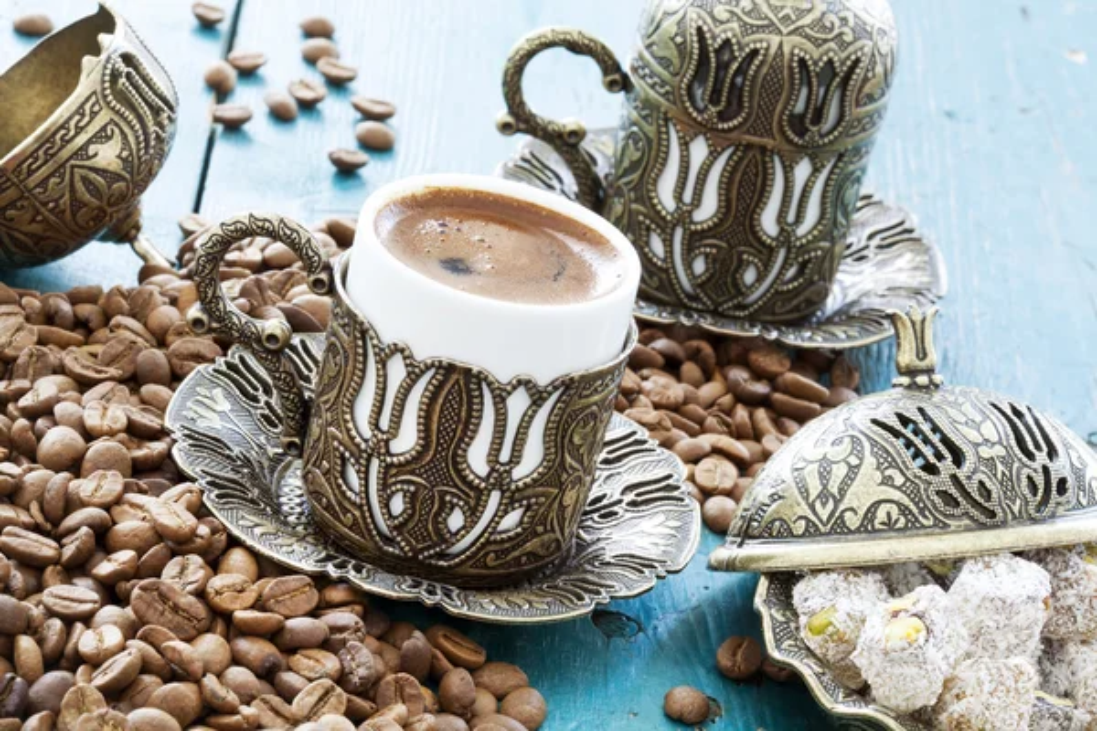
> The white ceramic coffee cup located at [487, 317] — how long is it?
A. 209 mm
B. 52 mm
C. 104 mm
B
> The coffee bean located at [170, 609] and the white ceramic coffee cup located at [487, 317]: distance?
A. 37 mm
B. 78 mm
B
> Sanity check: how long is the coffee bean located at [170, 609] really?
15 mm
